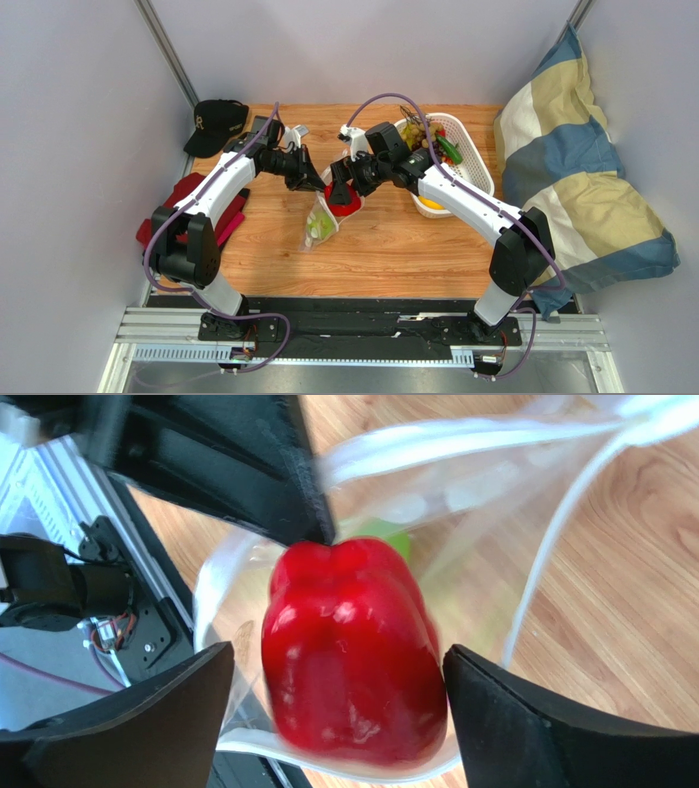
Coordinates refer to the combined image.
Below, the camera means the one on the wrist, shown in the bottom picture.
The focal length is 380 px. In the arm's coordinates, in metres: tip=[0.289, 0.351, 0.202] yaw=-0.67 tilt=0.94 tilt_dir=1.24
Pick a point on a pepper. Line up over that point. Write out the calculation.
Pepper: at (349, 653)
Where the gripper would land: (335, 651)
Offset right in the image: about 0.017 m
Offset up in the image: about 0.002 m
Image right, in the arm's axes = (cos(yaw), sin(yaw)) = (cos(-0.67), sin(-0.67)) = (0.784, -0.621)
Image up, in the arm's axes = (-sin(yaw), cos(yaw)) = (0.621, 0.784)
Move = offset right * image right + offset up * image up = 0.017 * (0.784, -0.621) + 0.002 * (0.621, 0.784) = (0.015, -0.009) m
Goal = tip + move = (0.289, 0.351) + (0.015, -0.009) = (0.304, 0.342) m
Length of the move = sqrt(0.015^2 + (-0.009)^2) = 0.017 m
Lined up before moving (within 0.02 m)? 0.017 < 0.02, so yes
